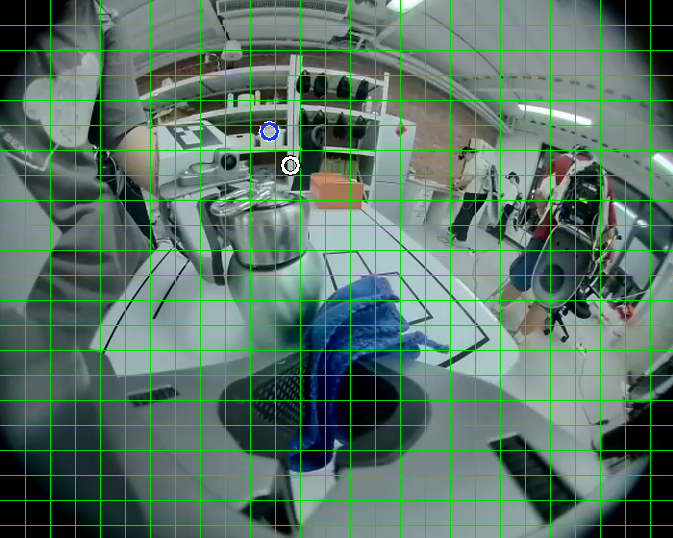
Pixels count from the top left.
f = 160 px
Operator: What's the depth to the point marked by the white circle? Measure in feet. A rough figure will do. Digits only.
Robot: 5
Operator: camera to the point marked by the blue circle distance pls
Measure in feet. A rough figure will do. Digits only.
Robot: 4
